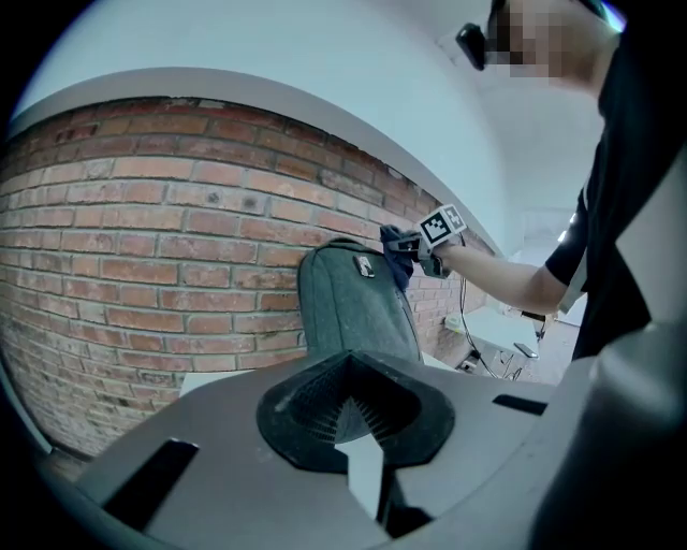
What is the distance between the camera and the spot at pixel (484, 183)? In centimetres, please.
It's roughly 77.4 cm from the lens.
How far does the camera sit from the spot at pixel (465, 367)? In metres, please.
1.476 m or so.
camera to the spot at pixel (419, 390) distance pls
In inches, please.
Roughly 2.3 in from the viewpoint.
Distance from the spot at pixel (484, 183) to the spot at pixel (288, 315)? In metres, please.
That's roughly 1.312 m.
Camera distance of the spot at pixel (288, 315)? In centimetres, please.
Maybe 41.1 cm.
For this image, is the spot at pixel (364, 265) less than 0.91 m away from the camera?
Yes
